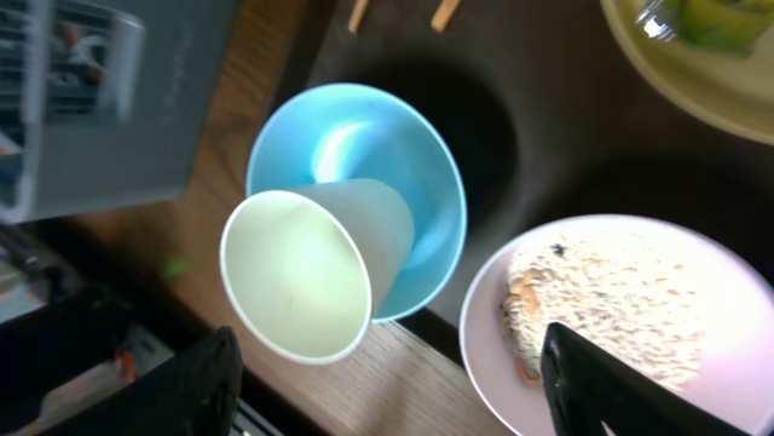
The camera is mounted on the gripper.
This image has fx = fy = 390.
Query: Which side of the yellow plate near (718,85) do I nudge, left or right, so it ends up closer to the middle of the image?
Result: right
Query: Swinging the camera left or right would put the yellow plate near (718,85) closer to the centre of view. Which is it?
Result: right
